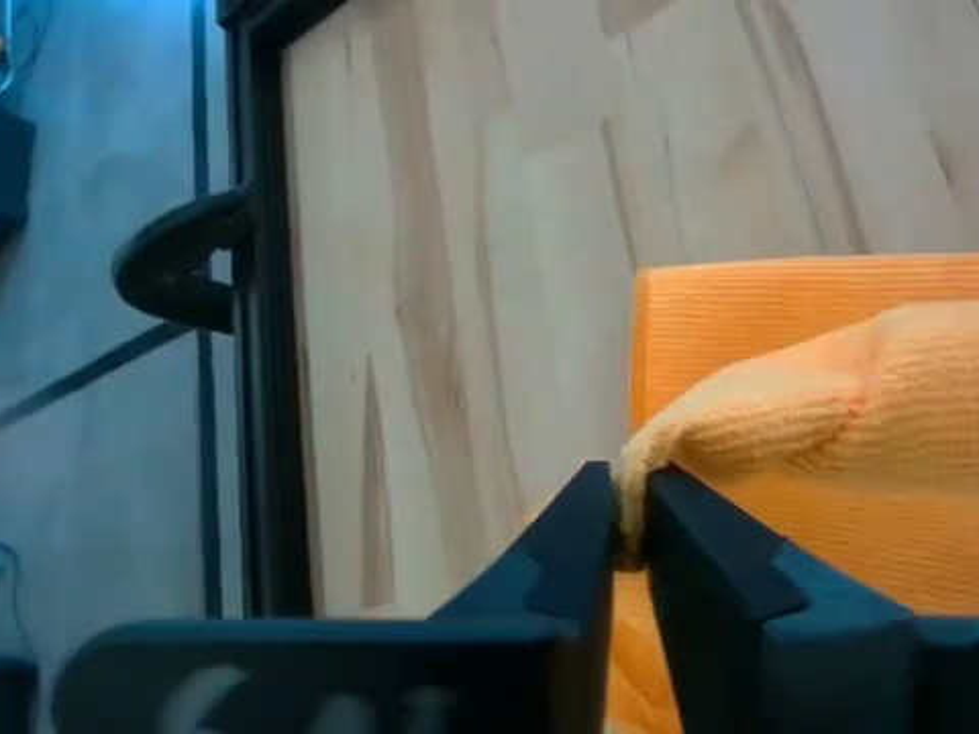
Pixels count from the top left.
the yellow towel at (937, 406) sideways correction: Right by 5 cm.
